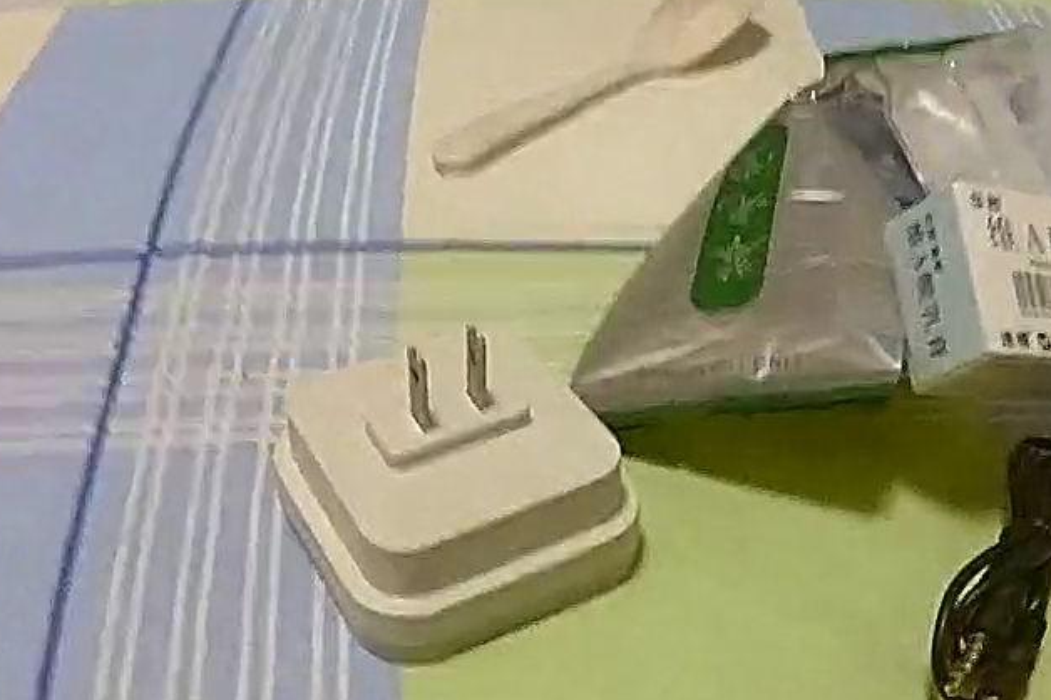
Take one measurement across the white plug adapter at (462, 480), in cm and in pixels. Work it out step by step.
Real size ≈ 6.4 cm
Endpoints: (301, 544), (605, 425)
Size in pixels = sqrt((605 - 301)^2 + (544 - 425)^2) = 326 px
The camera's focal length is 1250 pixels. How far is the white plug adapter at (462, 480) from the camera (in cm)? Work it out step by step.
Distance = focal length * real size / size in pixels = 1250 * 6.4 / 326 = 24.5 cm
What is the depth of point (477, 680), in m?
0.236
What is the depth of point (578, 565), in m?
0.244
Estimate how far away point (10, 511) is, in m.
0.259
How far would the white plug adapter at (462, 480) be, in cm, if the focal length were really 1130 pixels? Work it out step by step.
Distance = focal length * real size / size in pixels = 1130 * 6.4 / 326 = 22.2 cm
